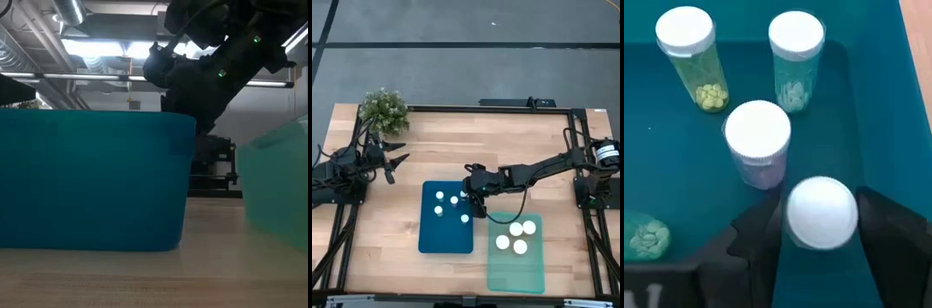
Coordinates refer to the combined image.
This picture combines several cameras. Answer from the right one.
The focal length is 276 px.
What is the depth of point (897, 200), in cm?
14.4
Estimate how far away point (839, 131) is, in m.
0.195
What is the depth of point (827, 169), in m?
0.182
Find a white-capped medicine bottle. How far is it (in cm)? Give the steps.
Location: (822, 212)
Endpoints: (821, 176), (821, 250)
Size in pixels = 250 − 176 = 74 px
Physical size ≈ 2.7 cm
Depth = focal length × physical size ÷ size in pixels = 276 × 2.7 ÷ 74 = 10.1 cm
